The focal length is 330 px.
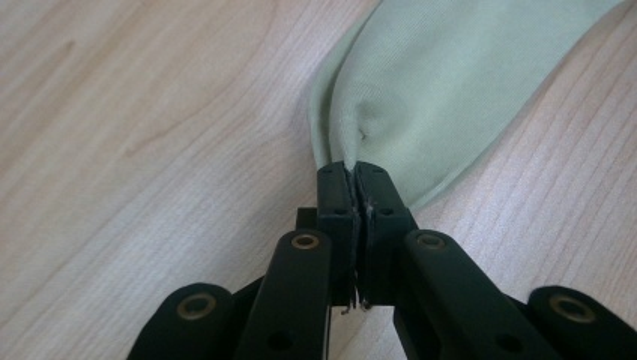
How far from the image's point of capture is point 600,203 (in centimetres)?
13.1

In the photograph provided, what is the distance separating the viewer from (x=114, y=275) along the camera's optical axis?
128mm

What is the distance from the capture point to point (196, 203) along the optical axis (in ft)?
0.435

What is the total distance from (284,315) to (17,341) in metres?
0.135

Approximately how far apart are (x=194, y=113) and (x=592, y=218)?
0.170 metres

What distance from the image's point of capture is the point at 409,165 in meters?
0.122

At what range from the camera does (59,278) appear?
0.420 feet

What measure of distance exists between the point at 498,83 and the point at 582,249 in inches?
2.90

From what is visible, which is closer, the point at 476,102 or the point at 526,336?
the point at 526,336

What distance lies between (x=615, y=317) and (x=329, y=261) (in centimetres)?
5.0

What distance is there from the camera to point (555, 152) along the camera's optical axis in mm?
136

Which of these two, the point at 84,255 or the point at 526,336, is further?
the point at 84,255

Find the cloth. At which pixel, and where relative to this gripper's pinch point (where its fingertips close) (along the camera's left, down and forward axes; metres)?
(442,90), offset (-0.039, -0.043, 0.015)

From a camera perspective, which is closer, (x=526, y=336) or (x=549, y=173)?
(x=526, y=336)

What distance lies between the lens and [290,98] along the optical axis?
5.59 inches

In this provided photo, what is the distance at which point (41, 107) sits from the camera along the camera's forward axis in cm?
14.4

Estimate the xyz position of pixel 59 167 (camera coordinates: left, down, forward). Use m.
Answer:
(0.110, -0.006, 0.138)

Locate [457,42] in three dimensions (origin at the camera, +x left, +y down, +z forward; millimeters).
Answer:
(-57, -56, 132)
